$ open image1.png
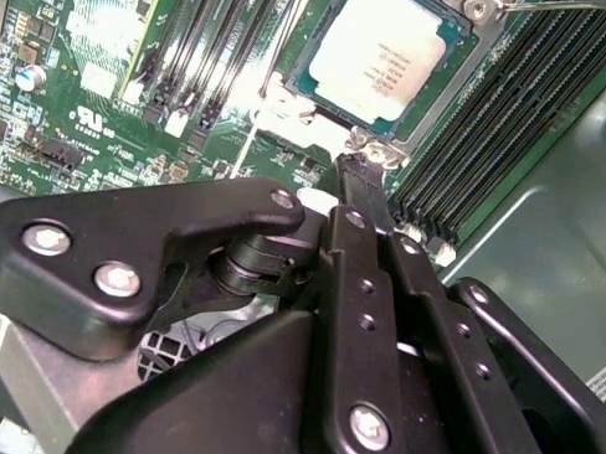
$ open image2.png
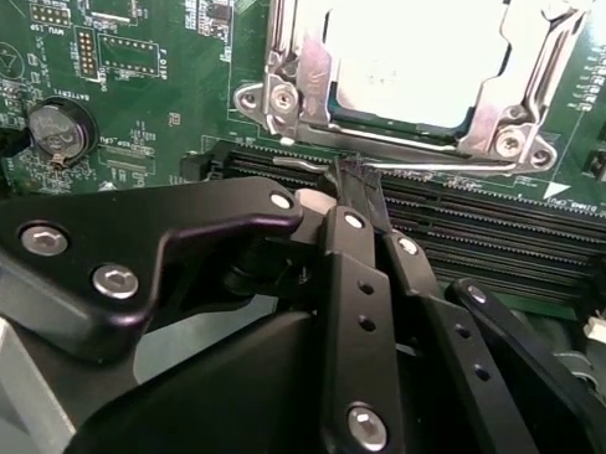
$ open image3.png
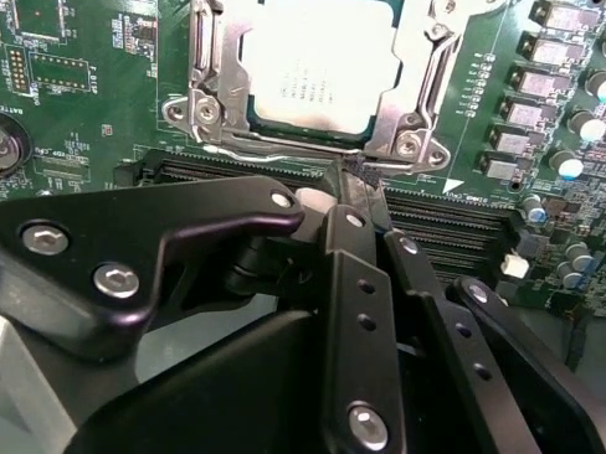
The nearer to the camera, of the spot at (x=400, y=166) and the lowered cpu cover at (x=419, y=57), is the lowered cpu cover at (x=419, y=57).
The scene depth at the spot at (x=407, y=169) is 0.175 metres.
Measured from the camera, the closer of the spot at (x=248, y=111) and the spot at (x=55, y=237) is the spot at (x=55, y=237).
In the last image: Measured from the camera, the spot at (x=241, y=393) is 0.070 metres away.
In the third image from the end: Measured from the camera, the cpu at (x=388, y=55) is 0.188 metres away.
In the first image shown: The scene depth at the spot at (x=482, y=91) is 0.200 metres.
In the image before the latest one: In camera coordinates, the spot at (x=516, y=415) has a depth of 0.078 metres.
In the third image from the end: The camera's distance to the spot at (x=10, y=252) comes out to 0.068 metres.
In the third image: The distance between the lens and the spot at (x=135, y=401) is 0.063 metres.
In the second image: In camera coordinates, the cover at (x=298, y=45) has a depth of 0.139 metres.
